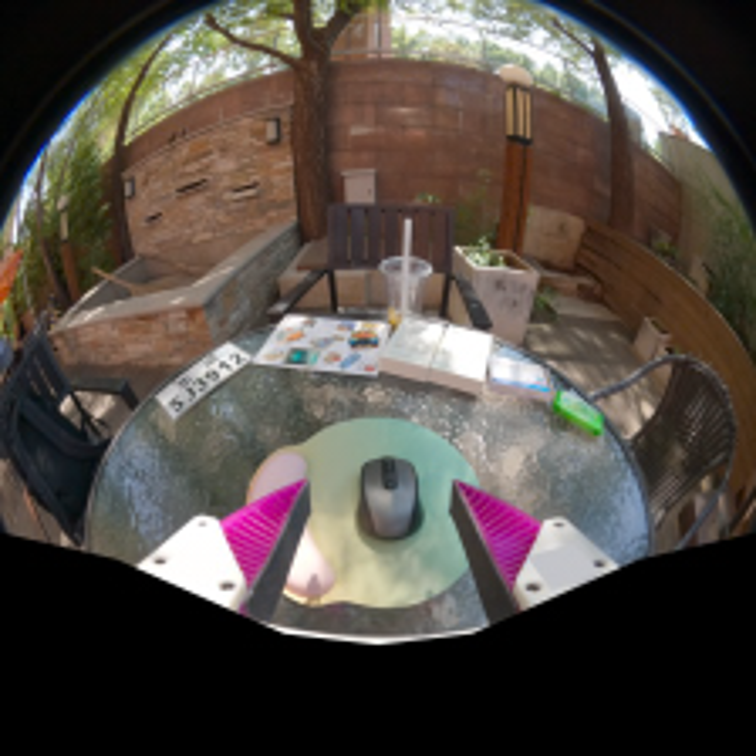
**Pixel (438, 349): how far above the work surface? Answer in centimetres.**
Its height is 2.7 centimeters.

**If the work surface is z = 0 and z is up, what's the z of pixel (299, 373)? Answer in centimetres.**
It's 0.0 centimeters up.

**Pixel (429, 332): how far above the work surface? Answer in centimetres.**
Its height is 2.8 centimeters.

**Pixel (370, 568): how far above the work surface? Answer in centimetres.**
It's 0.0 centimeters up.

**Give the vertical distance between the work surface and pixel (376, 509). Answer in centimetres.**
It's 3.6 centimeters up.

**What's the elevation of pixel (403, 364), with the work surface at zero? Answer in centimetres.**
Its height is 2.0 centimeters.

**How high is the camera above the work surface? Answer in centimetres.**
It's 28.5 centimeters up.

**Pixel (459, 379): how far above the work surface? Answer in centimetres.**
Its height is 1.7 centimeters.

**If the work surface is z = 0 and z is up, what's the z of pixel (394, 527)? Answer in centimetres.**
It's 3.0 centimeters up.

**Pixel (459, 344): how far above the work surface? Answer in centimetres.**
It's 2.6 centimeters up.

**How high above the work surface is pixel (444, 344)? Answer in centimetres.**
It's 2.7 centimeters up.

